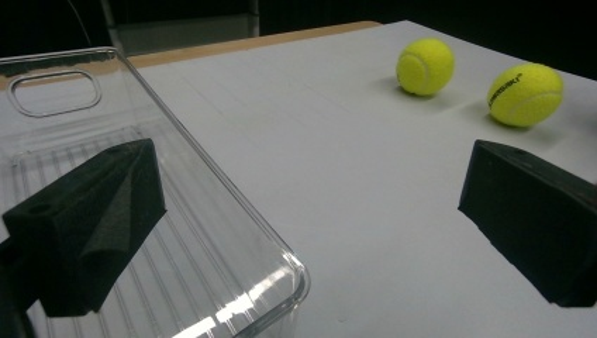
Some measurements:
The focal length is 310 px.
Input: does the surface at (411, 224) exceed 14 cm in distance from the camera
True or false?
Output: True
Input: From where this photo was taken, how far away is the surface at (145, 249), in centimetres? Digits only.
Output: 18.5
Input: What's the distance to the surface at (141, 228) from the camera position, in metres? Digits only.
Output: 0.078
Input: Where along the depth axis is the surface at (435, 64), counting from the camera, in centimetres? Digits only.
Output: 34.4
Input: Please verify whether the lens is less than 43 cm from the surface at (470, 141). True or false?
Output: True
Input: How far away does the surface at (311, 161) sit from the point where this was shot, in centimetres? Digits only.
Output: 26.7
